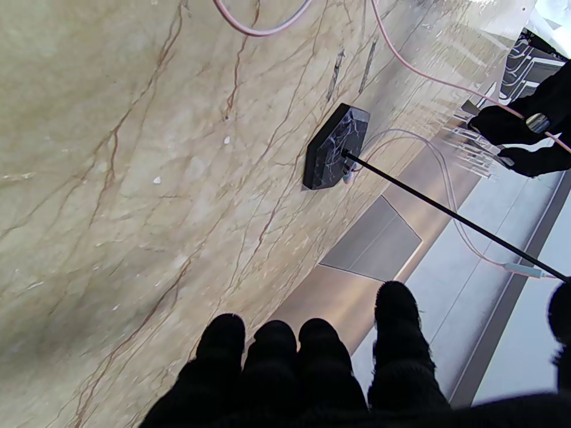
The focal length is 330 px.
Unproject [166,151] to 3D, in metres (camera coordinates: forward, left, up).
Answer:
(0.181, 0.064, 0.034)

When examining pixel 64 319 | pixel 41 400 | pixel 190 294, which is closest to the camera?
pixel 64 319

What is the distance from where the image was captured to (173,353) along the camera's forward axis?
32.0 centimetres

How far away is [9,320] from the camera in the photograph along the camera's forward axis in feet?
0.55

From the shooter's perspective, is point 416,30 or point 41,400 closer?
point 41,400

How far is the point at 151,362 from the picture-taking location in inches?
11.73

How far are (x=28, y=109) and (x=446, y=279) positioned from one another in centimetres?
60.8

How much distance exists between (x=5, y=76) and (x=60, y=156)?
35 mm

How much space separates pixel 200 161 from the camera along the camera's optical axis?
0.20 meters

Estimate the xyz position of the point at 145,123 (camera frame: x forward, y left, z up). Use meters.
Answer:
(0.162, 0.067, 0.043)

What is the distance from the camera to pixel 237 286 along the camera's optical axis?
347 millimetres

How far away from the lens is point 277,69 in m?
0.21

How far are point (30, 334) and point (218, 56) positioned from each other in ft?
0.58

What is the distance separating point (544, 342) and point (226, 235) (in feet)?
1.87

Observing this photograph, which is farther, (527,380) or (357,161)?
(527,380)

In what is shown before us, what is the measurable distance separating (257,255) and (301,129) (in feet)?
0.46

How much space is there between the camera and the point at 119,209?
0.18 m

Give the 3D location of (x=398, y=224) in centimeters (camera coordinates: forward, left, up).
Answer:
(61.8, -22.2, -2.1)

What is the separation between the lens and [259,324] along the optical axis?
471 millimetres

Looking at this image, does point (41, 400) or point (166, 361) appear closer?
point (41, 400)

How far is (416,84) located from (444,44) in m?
0.06

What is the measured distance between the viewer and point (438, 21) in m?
0.36

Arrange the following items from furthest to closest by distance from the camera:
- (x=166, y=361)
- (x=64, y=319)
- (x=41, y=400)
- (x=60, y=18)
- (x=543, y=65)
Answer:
(x=543, y=65)
(x=166, y=361)
(x=41, y=400)
(x=64, y=319)
(x=60, y=18)
